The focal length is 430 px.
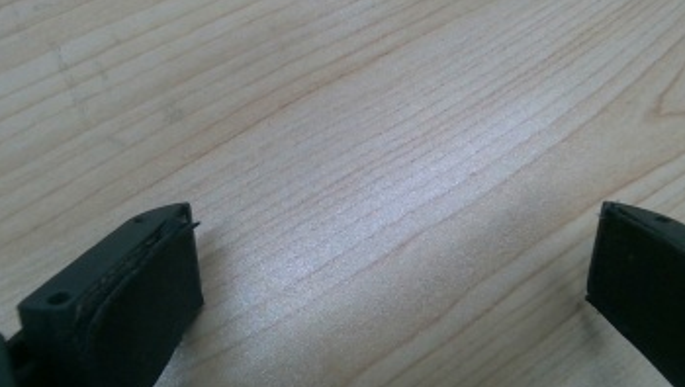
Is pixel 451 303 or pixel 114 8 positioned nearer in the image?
pixel 451 303

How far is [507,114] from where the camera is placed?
0.117 metres

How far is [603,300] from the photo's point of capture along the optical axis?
0.083 metres

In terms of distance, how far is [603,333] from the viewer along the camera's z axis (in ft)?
0.315

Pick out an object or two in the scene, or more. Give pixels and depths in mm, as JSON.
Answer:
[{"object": "light wooden table", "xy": [374, 108], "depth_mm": 117}]

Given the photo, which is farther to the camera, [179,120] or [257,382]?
[179,120]

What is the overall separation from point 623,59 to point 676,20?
2.5 centimetres

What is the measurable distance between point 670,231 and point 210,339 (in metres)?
0.091

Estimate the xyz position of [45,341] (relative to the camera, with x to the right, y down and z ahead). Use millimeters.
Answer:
(-38, 19, 54)

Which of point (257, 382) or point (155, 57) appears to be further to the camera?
point (155, 57)

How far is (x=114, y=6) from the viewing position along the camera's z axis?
0.420ft

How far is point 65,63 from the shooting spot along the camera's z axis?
120 millimetres

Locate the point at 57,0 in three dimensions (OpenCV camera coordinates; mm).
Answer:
(-86, -58, 128)

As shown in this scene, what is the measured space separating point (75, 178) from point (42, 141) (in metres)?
0.015

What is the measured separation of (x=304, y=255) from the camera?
0.102m

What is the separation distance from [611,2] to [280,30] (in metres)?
0.104

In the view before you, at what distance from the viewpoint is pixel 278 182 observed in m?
0.109

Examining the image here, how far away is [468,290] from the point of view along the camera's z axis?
9.9 cm
